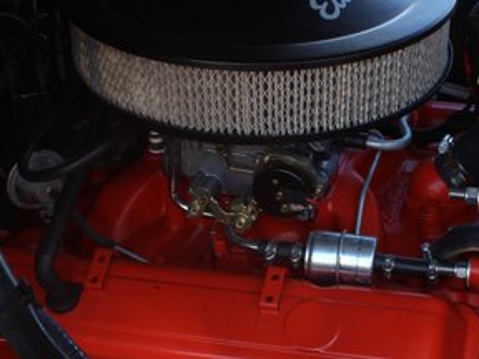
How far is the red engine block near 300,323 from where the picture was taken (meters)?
Roughly 1.403 m.
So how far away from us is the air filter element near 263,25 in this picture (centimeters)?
Close to 129.4 cm.
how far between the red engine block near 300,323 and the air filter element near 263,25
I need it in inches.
Roughly 11.7 in.
